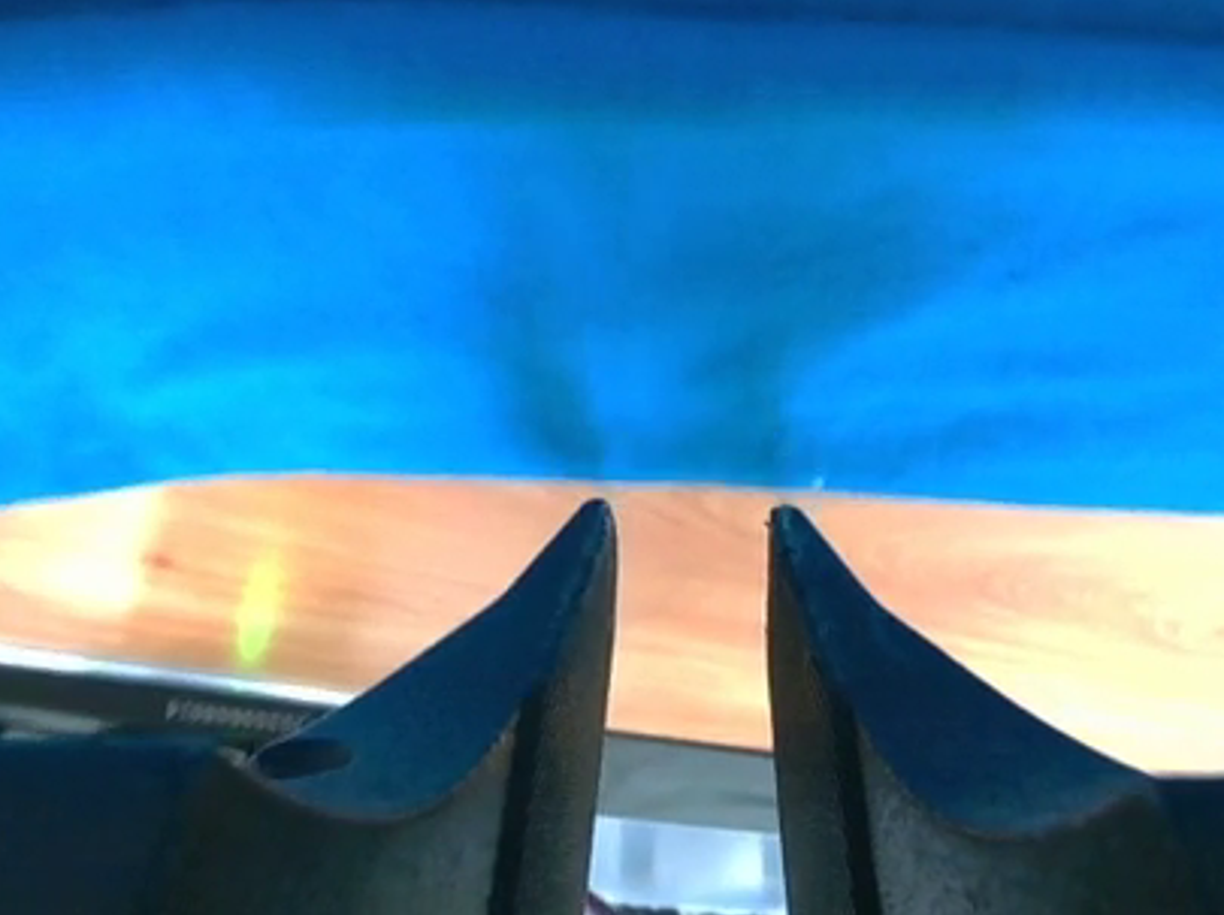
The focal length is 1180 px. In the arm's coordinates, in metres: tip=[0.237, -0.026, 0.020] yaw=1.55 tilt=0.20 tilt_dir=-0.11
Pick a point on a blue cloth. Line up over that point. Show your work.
Blue cloth: pixel (1050, 70)
Going straight down, the gripper lands at: (690, 459)
Gap right in the picture ≈ 0.027 m
Gap up in the picture ≈ 0.074 m
Picture right, in the arm's axes = (cos(yaw), sin(yaw)) = (cos(1.55), sin(1.55)) = (0.021, 1.000)
Picture up, in the arm's axes = (-sin(yaw), cos(yaw)) = (-1.000, 0.021)
Move = gap right × picture right + gap up × picture up = 0.027 × (0.021, 1.000) + 0.074 × (-1.000, 0.021) = (-0.073, 0.029) m
Target = tip + move = (0.237, -0.026) + (-0.073, 0.029) = (0.164, 0.003) m
Length of the move = √((-0.073)² + 0.029²) = 0.079 m
Lined up before the move (within 0.02 m)? 0.079 ≥ 0.02, so no
